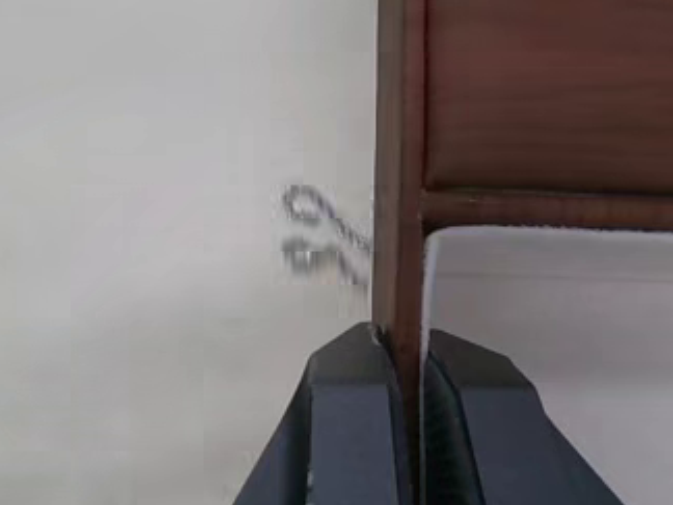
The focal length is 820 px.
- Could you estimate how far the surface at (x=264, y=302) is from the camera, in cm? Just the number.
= 22.7
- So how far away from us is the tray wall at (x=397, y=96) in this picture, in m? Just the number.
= 0.098
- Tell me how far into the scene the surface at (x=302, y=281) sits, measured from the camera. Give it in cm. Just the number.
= 22.9
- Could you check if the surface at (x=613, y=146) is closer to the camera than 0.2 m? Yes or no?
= yes
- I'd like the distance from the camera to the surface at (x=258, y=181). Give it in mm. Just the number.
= 240
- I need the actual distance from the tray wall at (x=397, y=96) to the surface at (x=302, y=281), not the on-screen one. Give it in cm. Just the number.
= 13.5
